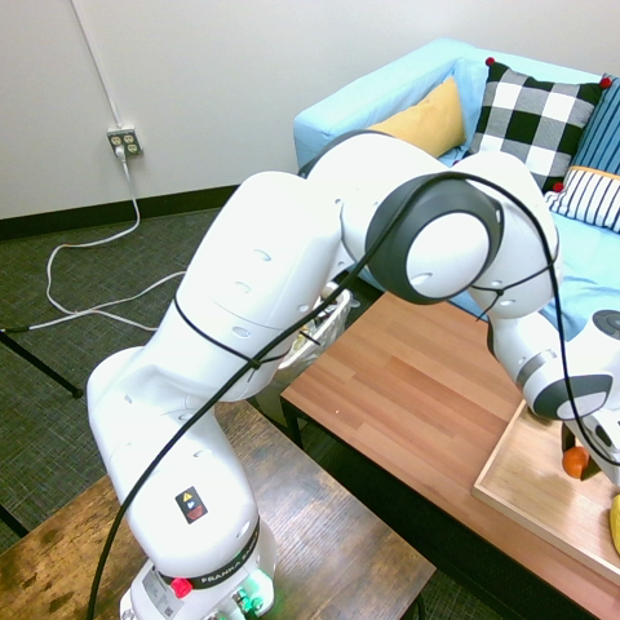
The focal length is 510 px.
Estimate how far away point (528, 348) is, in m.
0.71
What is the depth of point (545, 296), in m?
0.53
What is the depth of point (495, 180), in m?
0.46
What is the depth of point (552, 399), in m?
0.66
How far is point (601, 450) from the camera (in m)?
0.78
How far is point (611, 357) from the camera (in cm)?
66.4
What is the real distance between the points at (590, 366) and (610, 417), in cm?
12.0
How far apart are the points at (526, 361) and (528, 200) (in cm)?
30.8
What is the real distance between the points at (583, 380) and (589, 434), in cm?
19.3
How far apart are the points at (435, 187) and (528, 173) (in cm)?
13.5
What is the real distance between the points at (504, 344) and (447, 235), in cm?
41.2
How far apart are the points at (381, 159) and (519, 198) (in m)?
0.13
